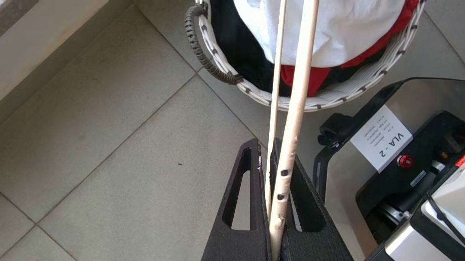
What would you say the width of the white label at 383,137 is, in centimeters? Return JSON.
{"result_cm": 11}
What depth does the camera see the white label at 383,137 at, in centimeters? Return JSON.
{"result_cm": 58}
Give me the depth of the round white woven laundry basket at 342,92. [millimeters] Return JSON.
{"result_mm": 504}
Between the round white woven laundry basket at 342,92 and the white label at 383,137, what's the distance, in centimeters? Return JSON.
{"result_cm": 16}
